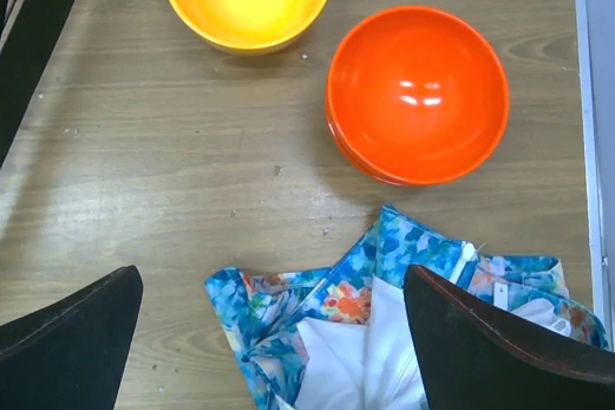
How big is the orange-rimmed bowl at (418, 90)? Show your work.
Real size ≈ 11.3 cm
Edge pixels: (326, 95), (508, 95)
Size in the image = 508 − 326 = 182 px
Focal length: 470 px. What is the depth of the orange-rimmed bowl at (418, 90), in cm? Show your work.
Distance = focal length × real size ÷ size in the image = 470 × 11.3 ÷ 182 = 29.2 cm
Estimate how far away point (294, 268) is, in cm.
35.0
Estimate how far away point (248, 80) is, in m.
0.35
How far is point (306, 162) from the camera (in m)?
0.35
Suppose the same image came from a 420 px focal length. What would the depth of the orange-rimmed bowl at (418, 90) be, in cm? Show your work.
Distance = focal length × real size ÷ size in the image = 420 × 11.3 ÷ 182 = 26.1 cm
